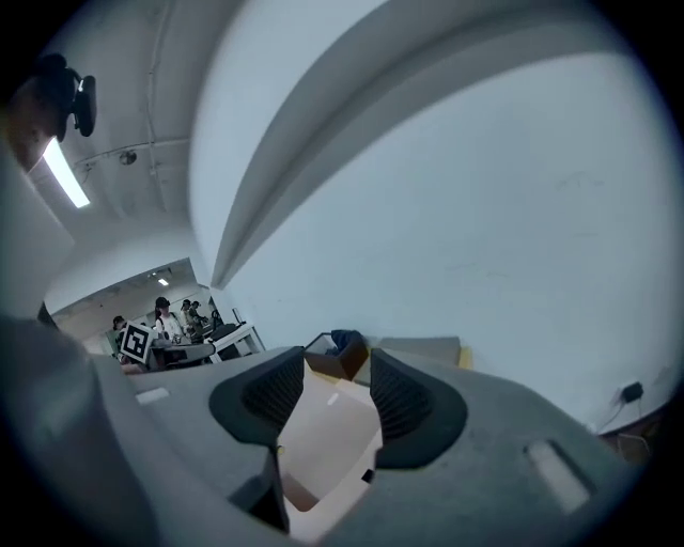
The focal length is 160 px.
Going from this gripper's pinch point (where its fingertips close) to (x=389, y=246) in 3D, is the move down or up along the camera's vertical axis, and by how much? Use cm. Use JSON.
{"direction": "up", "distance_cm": 12.0}

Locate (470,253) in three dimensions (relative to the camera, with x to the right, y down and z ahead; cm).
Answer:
(29.0, -3.9, 30.4)

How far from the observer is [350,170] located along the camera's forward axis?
418 millimetres

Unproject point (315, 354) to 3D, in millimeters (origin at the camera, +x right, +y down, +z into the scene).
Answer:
(-86, 284, 511)

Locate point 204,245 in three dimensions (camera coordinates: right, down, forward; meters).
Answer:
(-1.575, -0.298, 1.529)

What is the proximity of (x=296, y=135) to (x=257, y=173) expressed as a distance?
8.15 inches

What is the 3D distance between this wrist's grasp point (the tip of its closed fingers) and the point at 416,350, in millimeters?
387

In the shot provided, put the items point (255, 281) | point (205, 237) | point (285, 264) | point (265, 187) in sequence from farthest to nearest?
point (205, 237)
point (255, 281)
point (285, 264)
point (265, 187)

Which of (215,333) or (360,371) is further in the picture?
(215,333)

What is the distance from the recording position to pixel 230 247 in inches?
43.85

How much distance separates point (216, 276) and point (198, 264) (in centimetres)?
84.2

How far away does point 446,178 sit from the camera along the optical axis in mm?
286

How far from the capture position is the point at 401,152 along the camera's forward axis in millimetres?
321

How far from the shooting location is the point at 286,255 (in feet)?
2.478

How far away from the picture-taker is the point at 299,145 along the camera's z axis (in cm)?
45.8

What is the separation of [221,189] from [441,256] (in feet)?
3.178

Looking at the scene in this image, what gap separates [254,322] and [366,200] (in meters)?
1.731

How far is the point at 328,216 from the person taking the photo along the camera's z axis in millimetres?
520

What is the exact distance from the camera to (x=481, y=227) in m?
0.273

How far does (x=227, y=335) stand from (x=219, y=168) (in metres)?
1.750

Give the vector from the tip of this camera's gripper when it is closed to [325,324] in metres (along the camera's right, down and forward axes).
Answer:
(-0.066, 0.197, 0.626)

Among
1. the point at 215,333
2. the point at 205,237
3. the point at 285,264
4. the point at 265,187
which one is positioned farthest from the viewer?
the point at 215,333

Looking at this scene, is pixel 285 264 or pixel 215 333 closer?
pixel 285 264

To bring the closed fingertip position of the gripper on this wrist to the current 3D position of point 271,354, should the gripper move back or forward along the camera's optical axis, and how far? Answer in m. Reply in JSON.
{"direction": "back", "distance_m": 0.028}

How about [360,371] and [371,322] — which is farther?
[371,322]

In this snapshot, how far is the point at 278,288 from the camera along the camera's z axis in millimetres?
931

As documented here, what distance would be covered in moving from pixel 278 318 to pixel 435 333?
100.6 cm
